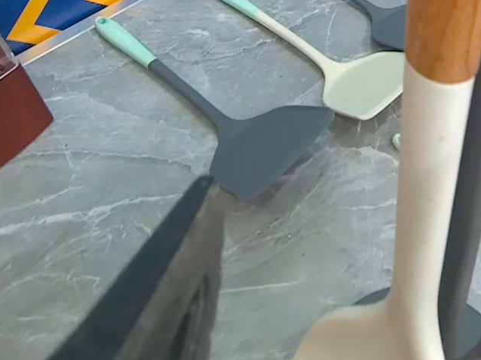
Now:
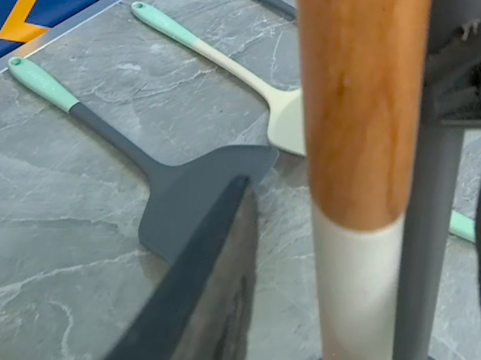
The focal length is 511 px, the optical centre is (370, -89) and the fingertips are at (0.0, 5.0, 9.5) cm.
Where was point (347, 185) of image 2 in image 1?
[438, 43]
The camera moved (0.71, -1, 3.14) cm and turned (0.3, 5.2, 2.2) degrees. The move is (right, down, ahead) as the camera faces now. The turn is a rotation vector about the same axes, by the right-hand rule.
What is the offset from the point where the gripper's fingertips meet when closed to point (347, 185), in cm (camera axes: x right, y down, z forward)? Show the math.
In image 1: (438, 43)
Lens distortion: small
Corrected for the turn = (438, 43) rotated by (-0.3, -5.2, -2.2) degrees = (396, 43)
Disparity in y = 43 - 185 = -142 px
Pixels from centre = 43 - (-89) = 132 px
Depth = (focal length * move down - pixels from centre * move ahead) / disparity = (511 * (-1) - 132 * 3.14) / (-142) = (-511 - 414.48) / (-142) = -925.48 / (-142) = 6.5 cm
Right of the camera ≈ -0.3 cm
Down from the camera ≈ 3.3 cm
From the fingertips = (right, down, depth) - fingertips = (-0.3, 3.3, 6.5) - (0.0, 5.0, 9.5) = (-0.3, -1.7, -3.0) cm
Between the fingers? no
